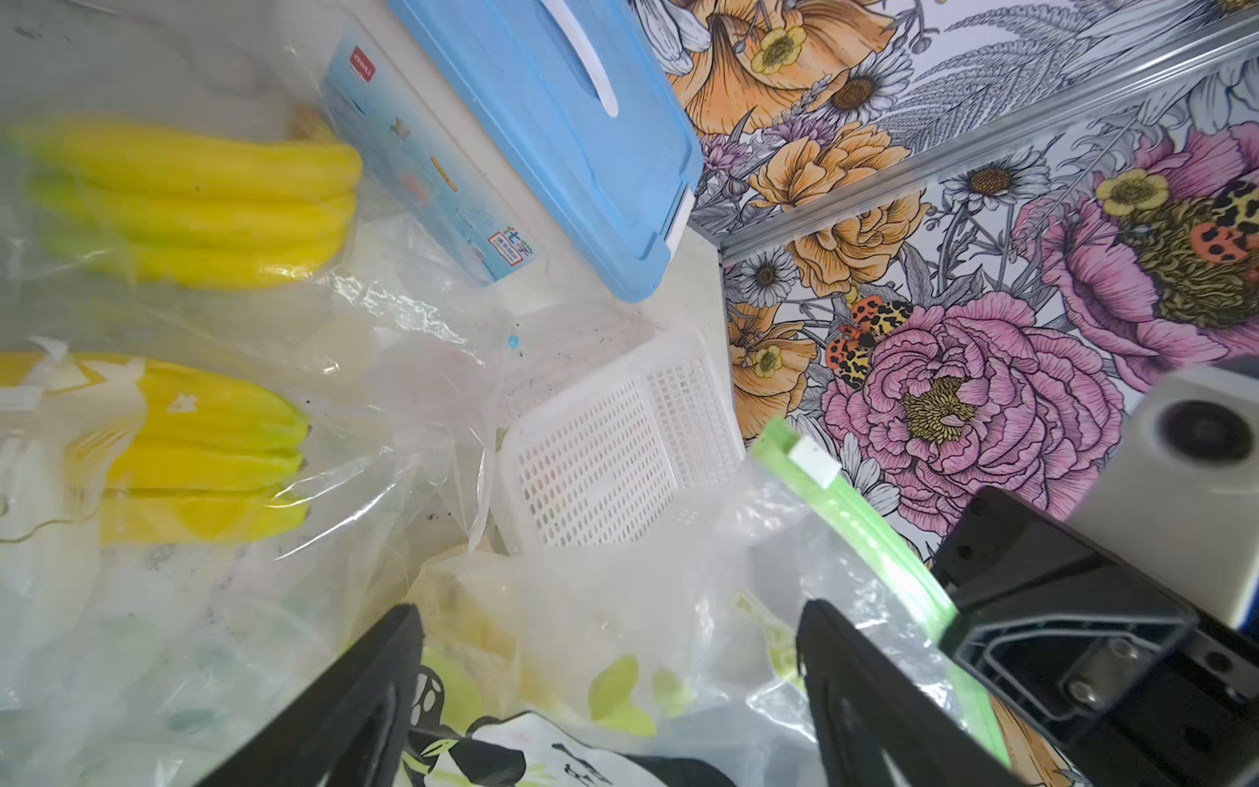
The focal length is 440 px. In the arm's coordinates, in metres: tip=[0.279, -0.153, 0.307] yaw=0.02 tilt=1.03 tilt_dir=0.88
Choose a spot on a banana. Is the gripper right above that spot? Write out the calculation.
Banana: at (204, 464)
Where the gripper would land: (282, 542)
Error right in the picture ≈ -0.053 m
Error up in the picture ≈ 0.042 m
Picture right, in the arm's axes = (cos(yaw), sin(yaw)) = (cos(0.02), sin(0.02)) = (1.000, 0.020)
Picture up, in the arm's axes = (-sin(yaw), cos(yaw)) = (-0.020, 1.000)
Move = error right * picture right + error up * picture up = -0.053 * (1.000, 0.020) + 0.042 * (-0.020, 1.000) = (-0.054, 0.041) m
New position = tip + move = (0.279, -0.153) + (-0.054, 0.041) = (0.225, -0.112) m
Length of the move = sqrt((-0.054)^2 + 0.041^2) = 0.068 m
Lined up (within 0.02 m)? 0.068 >= 0.02, so no
